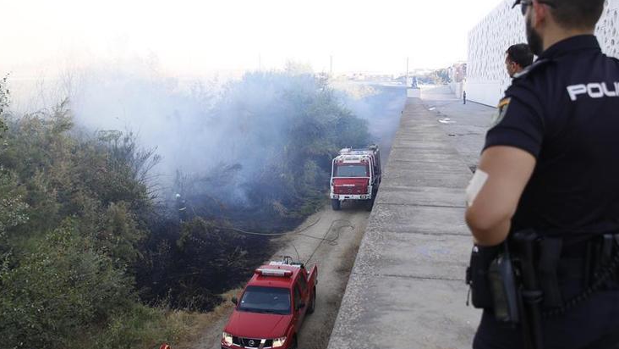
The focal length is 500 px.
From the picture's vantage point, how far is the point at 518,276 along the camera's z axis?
1716mm

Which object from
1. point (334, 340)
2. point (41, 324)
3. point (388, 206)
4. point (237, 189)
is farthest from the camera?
point (237, 189)

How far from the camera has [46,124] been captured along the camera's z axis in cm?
1463

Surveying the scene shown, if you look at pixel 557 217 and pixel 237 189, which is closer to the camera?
pixel 557 217

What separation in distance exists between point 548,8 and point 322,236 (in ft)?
53.2

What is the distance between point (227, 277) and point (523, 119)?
43.9 feet

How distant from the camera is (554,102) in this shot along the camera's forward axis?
1.57 m

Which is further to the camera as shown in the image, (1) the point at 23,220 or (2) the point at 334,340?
(1) the point at 23,220

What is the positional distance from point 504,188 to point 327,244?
51.3 ft

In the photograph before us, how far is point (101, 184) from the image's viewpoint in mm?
14183

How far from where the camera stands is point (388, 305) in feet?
20.0

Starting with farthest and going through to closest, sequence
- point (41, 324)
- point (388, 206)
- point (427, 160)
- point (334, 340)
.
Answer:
point (427, 160)
point (388, 206)
point (41, 324)
point (334, 340)

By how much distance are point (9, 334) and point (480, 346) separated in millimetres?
7721

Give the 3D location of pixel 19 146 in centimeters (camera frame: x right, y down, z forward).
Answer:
(-772, -73, 1320)

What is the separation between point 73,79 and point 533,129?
2697cm

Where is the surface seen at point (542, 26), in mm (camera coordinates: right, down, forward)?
(833, -528, 1770)

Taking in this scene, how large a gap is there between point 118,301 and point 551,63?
38.3 ft

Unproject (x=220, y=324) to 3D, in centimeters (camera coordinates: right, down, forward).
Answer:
(-210, 351, 1175)

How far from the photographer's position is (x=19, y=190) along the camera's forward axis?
10.9 m

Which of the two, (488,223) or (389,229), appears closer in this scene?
(488,223)

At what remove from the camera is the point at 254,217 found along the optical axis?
65.6 ft

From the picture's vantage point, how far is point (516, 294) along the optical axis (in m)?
1.66

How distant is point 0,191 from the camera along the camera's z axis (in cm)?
957
